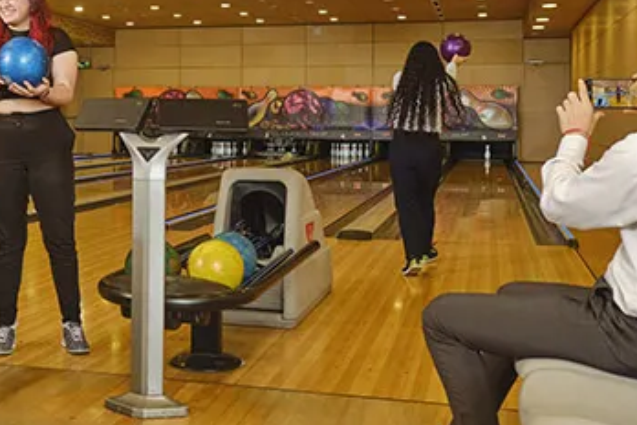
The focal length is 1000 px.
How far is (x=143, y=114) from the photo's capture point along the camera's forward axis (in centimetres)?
279

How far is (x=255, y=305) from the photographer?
4.19 metres

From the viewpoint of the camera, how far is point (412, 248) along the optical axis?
18.6 ft

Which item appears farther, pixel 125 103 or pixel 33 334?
pixel 33 334

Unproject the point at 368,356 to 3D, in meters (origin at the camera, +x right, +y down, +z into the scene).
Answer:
(0.18, 0.52, 3.74)

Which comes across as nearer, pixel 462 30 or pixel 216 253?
pixel 216 253

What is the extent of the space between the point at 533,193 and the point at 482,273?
6.13 metres

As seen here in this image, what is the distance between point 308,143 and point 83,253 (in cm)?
1351

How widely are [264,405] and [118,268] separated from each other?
9.10 feet

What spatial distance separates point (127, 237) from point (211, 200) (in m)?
2.84

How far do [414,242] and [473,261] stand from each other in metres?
0.77

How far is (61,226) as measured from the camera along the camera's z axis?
3.44 m

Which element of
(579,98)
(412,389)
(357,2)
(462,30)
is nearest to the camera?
(579,98)

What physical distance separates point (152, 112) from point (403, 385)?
1.25 meters

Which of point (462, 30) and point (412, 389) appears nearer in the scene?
point (412, 389)

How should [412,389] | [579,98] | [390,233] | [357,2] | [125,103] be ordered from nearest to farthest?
[579,98], [125,103], [412,389], [390,233], [357,2]

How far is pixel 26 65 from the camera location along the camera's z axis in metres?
3.02

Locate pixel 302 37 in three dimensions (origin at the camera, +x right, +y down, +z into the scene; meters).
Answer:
(-0.29, -3.29, 18.79)

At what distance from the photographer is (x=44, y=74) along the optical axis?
3.10 m

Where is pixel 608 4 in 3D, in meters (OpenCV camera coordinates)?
(3.01, -2.18, 10.76)

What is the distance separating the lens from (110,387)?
3.21 meters

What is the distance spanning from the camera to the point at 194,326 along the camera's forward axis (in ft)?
11.5

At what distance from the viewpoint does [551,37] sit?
18.2 m
